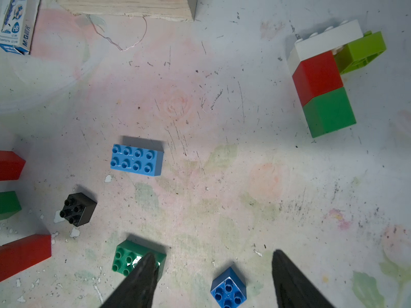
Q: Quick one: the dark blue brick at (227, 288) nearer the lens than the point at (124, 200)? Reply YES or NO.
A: YES
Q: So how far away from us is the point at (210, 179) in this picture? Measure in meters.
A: 0.233
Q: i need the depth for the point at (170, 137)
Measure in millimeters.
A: 247
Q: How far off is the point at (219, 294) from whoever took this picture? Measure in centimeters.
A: 20.3
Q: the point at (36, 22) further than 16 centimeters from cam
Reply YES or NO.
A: YES
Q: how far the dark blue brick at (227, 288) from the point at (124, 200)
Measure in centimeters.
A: 17.7
